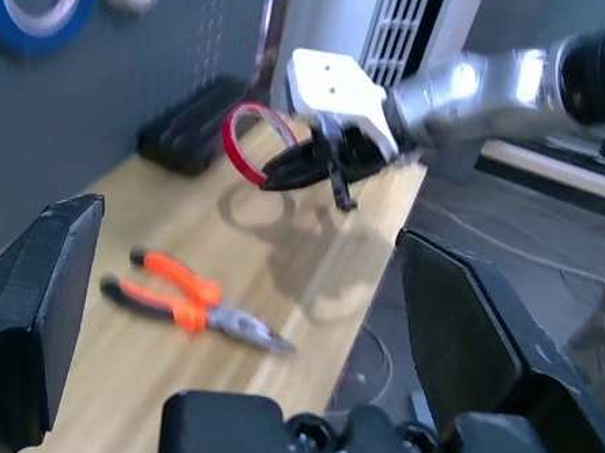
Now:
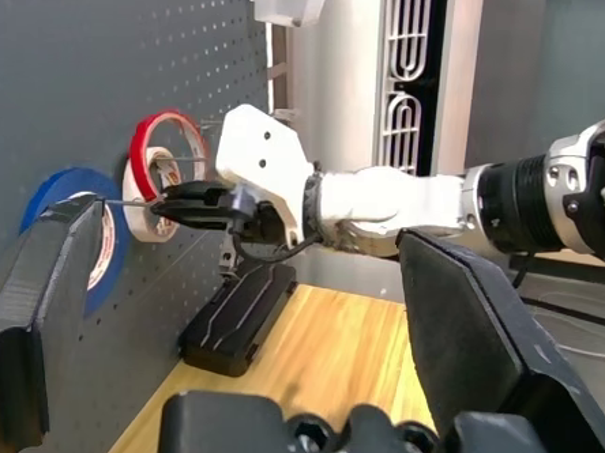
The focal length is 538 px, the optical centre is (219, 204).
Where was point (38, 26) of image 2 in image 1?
out of view
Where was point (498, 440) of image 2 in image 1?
on the gripper
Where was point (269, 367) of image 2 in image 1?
[224, 176]
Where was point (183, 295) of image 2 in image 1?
[148, 81]
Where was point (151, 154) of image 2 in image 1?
out of view
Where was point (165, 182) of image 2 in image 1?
out of view
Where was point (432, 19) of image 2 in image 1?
out of view
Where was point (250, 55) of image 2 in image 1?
out of view
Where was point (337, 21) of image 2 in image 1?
out of view
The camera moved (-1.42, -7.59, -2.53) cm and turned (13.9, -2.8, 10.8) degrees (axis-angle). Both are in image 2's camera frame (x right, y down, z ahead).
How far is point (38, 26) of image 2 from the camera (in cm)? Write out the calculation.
Same point in image 1: out of view, so can't triangulate
Depth by eye ≈ 37.7 cm
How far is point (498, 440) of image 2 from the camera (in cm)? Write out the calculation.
Same point in image 1: it moves with the camera, so can't triangulate
Depth by eye ≈ 6.5 cm
